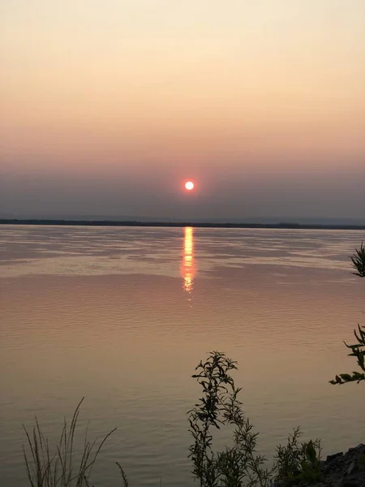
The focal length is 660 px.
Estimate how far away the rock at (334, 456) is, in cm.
883.6
